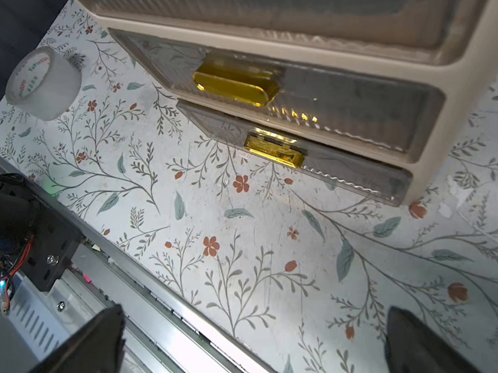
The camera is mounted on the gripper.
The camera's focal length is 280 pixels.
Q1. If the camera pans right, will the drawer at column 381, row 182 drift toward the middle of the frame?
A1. Yes.

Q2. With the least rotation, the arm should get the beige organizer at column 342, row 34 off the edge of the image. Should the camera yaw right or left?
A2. Left.

